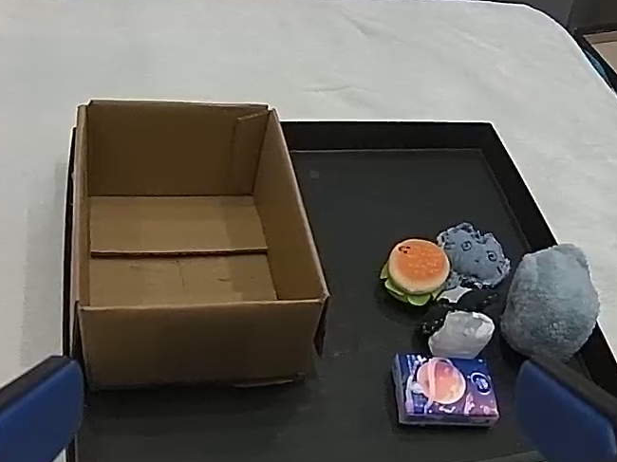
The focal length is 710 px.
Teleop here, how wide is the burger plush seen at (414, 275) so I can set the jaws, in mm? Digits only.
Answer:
48
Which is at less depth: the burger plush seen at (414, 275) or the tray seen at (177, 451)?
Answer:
tray
